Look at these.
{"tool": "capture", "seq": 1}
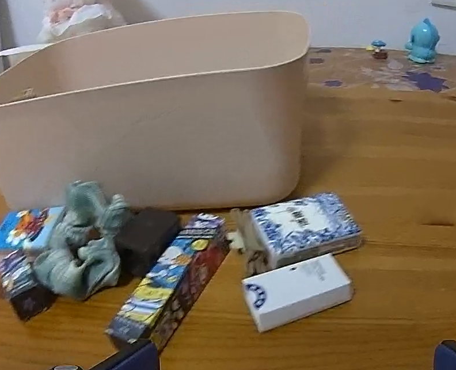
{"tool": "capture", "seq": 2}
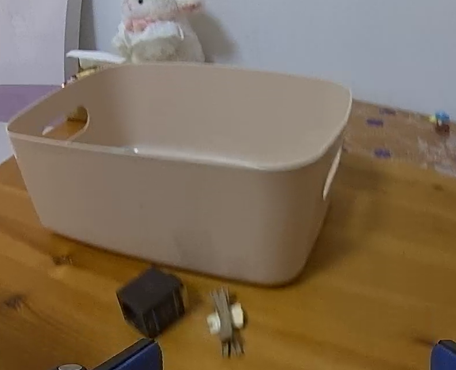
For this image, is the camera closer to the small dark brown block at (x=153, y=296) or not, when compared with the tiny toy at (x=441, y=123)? Yes.
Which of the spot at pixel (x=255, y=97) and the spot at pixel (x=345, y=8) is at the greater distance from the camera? The spot at pixel (x=345, y=8).
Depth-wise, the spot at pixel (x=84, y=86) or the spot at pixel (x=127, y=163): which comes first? The spot at pixel (x=127, y=163).
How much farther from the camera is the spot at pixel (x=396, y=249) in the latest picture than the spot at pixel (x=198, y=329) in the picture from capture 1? 12.4 cm.
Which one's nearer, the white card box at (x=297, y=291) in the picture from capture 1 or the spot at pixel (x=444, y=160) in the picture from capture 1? The white card box at (x=297, y=291) in the picture from capture 1.
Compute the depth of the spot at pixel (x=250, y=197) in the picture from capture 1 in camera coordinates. ~32.6 cm.
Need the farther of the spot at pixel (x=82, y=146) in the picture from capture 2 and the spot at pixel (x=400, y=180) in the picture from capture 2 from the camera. The spot at pixel (x=400, y=180) in the picture from capture 2.
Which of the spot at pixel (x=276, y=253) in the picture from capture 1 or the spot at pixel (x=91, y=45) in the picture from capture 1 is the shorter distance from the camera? The spot at pixel (x=276, y=253) in the picture from capture 1.
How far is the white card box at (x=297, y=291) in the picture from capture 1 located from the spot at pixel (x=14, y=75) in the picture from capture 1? ~36.2 cm.
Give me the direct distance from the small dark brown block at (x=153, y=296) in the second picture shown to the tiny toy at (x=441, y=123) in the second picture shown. ~50.0 cm.
